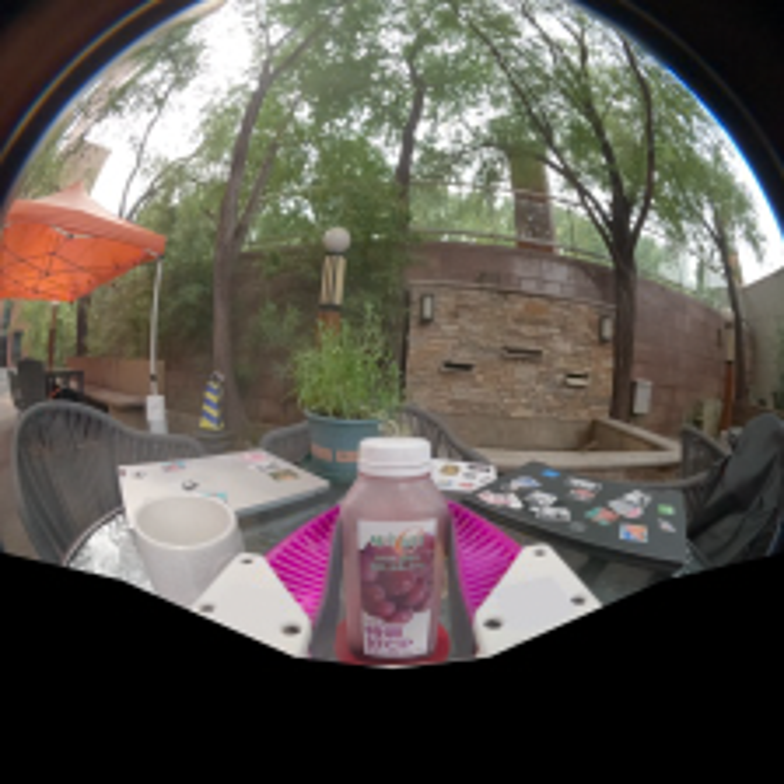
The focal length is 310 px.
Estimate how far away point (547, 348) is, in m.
3.001
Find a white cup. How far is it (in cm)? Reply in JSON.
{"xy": [180, 558], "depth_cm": 12.7}
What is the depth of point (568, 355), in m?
2.988
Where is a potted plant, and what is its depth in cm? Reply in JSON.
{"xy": [348, 386], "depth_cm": 50.7}
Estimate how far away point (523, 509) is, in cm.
38.0
